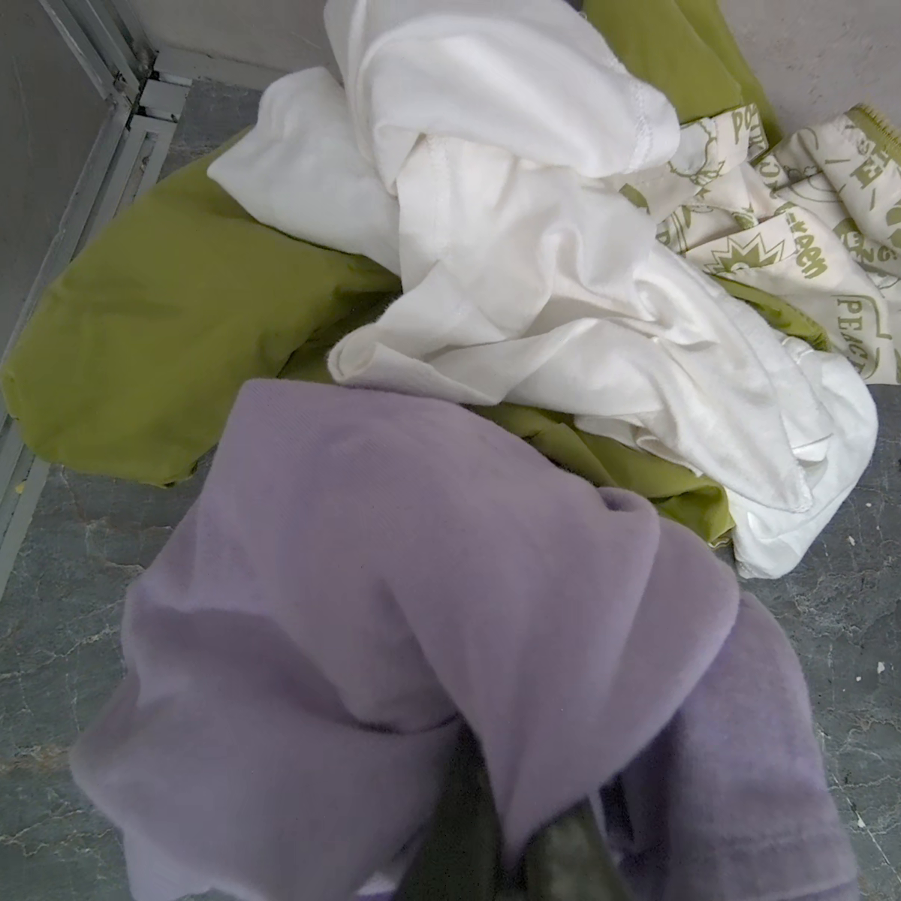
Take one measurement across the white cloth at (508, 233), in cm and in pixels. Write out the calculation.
True size ≈ 31.4 cm
Endpoints: (288, 76), (854, 482)
Size in pixels = √((854 - 288)² + (482 - 76)²) = 697 px
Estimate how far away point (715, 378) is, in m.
0.186
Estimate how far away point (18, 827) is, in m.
0.231
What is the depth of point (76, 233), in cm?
34.8
